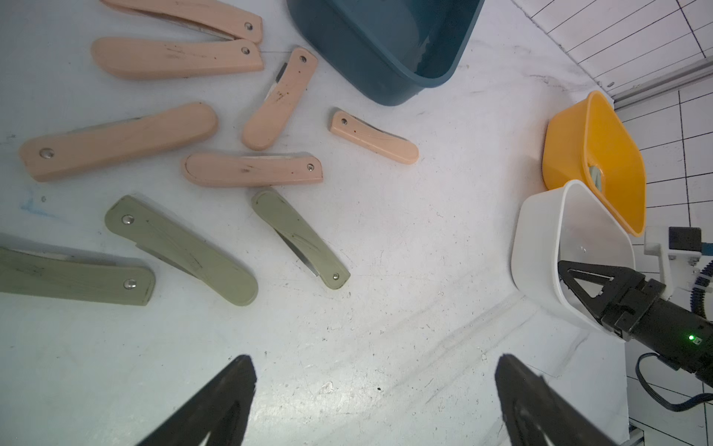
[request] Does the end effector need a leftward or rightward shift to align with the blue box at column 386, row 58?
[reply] right
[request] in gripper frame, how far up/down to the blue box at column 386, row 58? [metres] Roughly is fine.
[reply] up: 0.11 metres
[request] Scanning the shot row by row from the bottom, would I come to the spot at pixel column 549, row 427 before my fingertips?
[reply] yes
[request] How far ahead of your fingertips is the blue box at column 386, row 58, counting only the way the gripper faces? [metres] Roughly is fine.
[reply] 0.16 metres
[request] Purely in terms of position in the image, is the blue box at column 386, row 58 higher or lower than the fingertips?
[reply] higher
